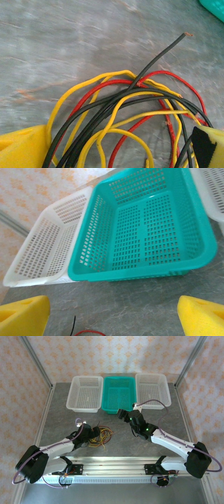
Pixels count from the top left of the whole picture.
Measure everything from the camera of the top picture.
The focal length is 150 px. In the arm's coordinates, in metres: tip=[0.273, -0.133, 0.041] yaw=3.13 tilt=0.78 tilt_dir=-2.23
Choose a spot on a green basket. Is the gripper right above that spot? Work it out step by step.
Green basket: pixel (223, 7)
Where the gripper would land: (110, 130)
Error right in the image ≈ 0.153 m
Error up in the image ≈ 0.137 m
Image right, in the arm's axes = (cos(yaw), sin(yaw)) = (cos(3.13), sin(3.13)) = (-1.000, 0.012)
Image up, in the arm's axes = (-sin(yaw), cos(yaw)) = (-0.012, -1.000)
Move = error right × image right + error up × image up = 0.153 × (-1.000, 0.012) + 0.137 × (-0.012, -1.000) = (-0.155, -0.135) m
New position = tip + move = (0.273, -0.133) + (-0.155, -0.135) = (0.118, -0.268) m
Distance to move = √((-0.155)² + (-0.135)²) = 0.206 m
Lined up (within 0.02 m)? 0.206 ≥ 0.02, so no
